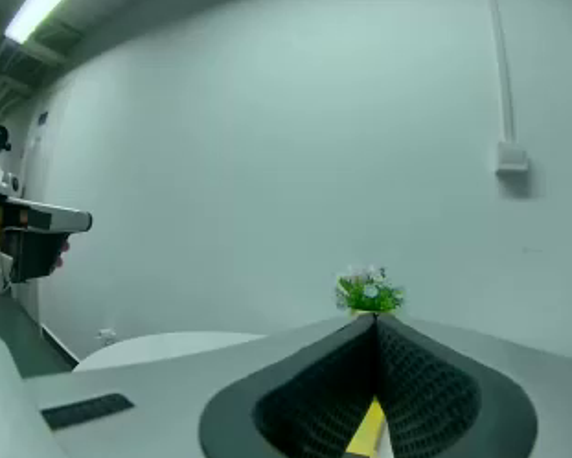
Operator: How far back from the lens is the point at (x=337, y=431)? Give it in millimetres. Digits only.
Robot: 94
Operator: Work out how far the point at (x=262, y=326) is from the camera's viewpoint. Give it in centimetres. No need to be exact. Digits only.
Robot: 100
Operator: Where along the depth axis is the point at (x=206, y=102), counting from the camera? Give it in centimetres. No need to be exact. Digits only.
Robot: 117
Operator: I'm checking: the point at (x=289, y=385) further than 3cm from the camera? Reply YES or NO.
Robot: YES
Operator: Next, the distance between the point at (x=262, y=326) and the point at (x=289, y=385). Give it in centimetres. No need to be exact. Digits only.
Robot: 97
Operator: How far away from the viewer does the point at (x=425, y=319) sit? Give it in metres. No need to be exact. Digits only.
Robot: 0.71
